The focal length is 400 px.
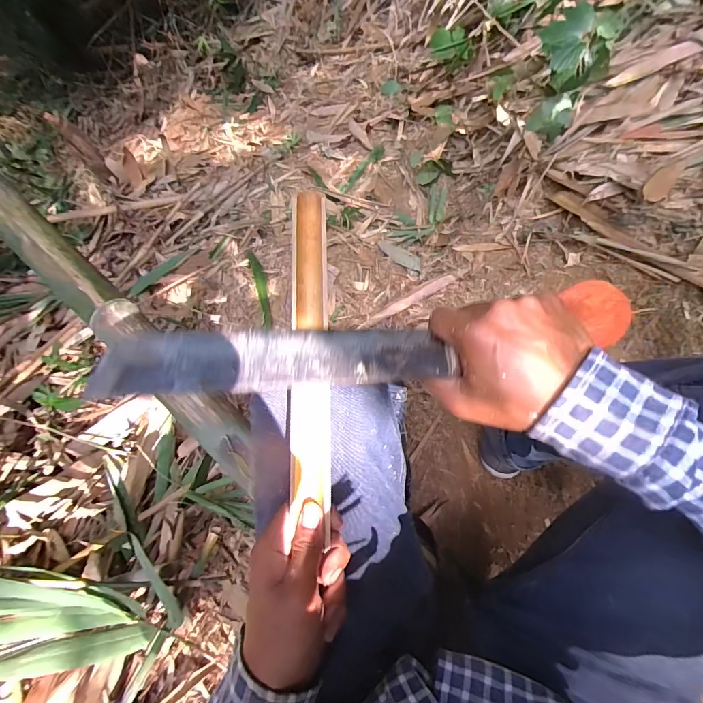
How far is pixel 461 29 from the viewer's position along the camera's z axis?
1.291 meters

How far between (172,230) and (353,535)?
1450mm

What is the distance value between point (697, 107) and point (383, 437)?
1.056 m

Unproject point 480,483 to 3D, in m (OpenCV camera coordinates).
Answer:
(0.225, 0.230, 0.705)

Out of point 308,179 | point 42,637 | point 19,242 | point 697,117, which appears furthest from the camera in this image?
point 308,179

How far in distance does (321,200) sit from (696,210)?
775 millimetres

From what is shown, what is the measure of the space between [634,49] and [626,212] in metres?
0.489

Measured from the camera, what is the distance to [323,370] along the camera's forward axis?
282 mm

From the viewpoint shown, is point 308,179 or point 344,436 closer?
point 344,436

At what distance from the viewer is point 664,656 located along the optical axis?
1.041 ft

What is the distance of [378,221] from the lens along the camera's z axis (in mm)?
1348

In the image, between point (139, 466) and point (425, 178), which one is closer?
point (139, 466)

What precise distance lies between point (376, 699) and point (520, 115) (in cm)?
122.6

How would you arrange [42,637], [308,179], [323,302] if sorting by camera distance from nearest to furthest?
[323,302] < [42,637] < [308,179]

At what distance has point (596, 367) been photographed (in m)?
0.251

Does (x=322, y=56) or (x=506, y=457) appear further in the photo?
(x=322, y=56)

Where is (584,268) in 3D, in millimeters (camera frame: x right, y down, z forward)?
(473, -168, 821)

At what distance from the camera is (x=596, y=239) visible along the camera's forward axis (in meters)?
0.794

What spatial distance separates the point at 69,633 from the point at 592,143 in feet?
4.353

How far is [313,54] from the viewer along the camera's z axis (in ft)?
7.002

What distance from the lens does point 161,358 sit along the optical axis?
11.14 inches

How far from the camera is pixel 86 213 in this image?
1862 mm

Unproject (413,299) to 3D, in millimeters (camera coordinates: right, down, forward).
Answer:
(153, -128, 990)
